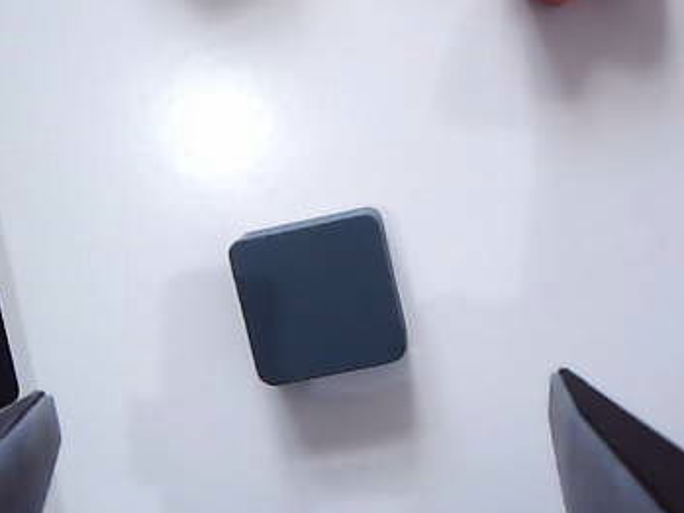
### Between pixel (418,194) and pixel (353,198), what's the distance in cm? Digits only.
1.5

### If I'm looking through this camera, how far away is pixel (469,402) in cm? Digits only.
21.4

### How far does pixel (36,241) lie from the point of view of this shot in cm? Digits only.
21.5

